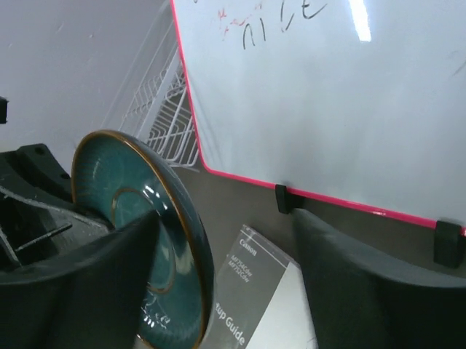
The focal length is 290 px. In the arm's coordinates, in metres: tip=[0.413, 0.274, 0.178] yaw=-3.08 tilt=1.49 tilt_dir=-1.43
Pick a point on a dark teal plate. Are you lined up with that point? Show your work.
Dark teal plate: pixel (121, 181)
Spot straight below the gripper: (225, 215)
Error right in the picture ≈ -0.053 m
Error up in the picture ≈ 0.027 m
Picture right, in the arm's axes = (cos(yaw), sin(yaw)) = (cos(-3.08), sin(-3.08)) = (-0.998, -0.062)
Picture up, in the arm's axes = (-sin(yaw), cos(yaw)) = (0.062, -0.998)
Move = error right · picture right + error up · picture up = -0.053 · (-0.998, -0.062) + 0.027 · (0.062, -0.998) = (0.055, -0.024) m
New position = tip + move = (0.413, 0.274) + (0.055, -0.024) = (0.468, 0.250) m
Length of the move = √(0.055² + (-0.024)²) = 0.060 m
Lined up (within 0.02 m)? 0.060 ≥ 0.02, so no
